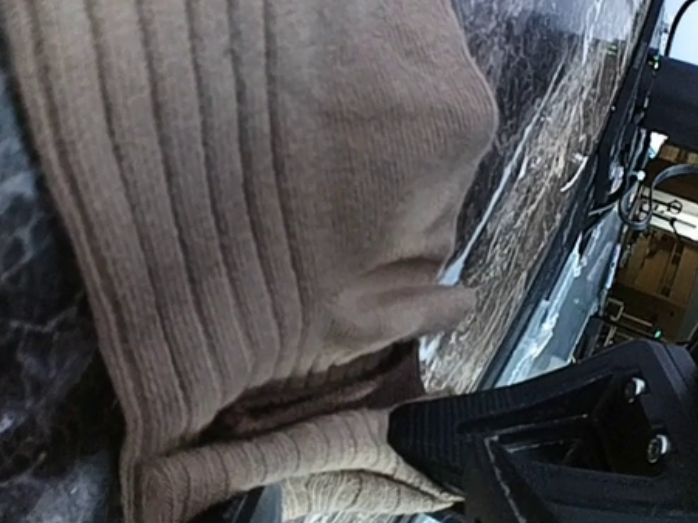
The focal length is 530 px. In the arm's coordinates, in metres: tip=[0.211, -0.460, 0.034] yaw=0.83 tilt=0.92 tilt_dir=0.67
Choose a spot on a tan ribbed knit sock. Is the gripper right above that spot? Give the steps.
Tan ribbed knit sock: at (256, 96)
Going straight down, the gripper lands at: (324, 439)
Gap right in the image ≈ 0.005 m (measured parallel to the ground, though from here the point appears left of the landing spot)
Gap up in the image ≈ 0.068 m
Image right, in the arm's axes = (cos(yaw), sin(yaw)) = (cos(0.83), sin(0.83)) = (0.675, 0.738)
Image up, in the arm's axes = (-sin(yaw), cos(yaw)) = (-0.738, 0.675)
Move = gap right × image right + gap up × image up = 0.005 × (0.675, 0.738) + 0.068 × (-0.738, 0.675) = (-0.047, 0.050) m
Target = tip + move = (0.211, -0.460) + (-0.047, 0.050) = (0.164, -0.410) m
Distance to move = √((-0.047)² + 0.050²) = 0.069 m
Lined up (within 0.02 m)? 0.069 ≥ 0.02, so no
